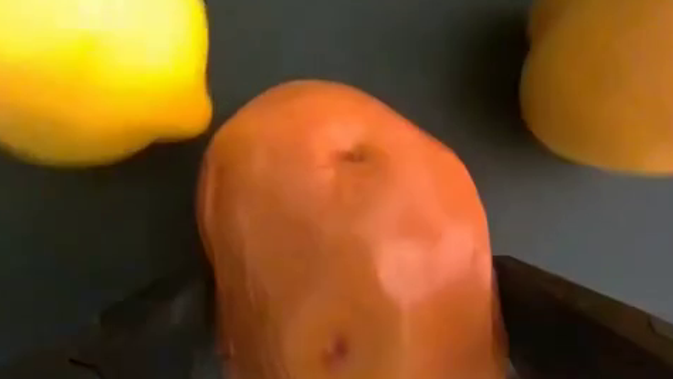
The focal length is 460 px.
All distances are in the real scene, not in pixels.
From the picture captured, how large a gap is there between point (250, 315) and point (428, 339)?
3.0cm

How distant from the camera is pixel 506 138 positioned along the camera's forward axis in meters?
0.150

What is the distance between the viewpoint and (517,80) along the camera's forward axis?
0.501 feet

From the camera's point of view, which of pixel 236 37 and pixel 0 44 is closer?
pixel 0 44

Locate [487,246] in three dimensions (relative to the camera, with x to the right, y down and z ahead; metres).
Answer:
(0.028, 0.011, 0.089)

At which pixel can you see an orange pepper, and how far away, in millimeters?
[649,73], 100 millimeters

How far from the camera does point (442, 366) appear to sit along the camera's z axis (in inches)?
3.06

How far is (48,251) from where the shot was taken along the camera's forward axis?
0.106 metres

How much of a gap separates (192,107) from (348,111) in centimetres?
3.2

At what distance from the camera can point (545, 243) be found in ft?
0.506

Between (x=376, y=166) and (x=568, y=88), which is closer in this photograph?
(x=376, y=166)

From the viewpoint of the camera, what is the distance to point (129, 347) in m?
0.065

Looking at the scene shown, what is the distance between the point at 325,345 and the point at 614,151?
0.290ft

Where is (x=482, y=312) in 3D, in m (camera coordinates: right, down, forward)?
(0.026, 0.022, 0.084)

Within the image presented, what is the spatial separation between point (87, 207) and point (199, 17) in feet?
0.184

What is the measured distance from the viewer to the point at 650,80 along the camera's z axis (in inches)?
3.94

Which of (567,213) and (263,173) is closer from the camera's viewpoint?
(263,173)

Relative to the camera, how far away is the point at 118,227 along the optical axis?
4.38 inches
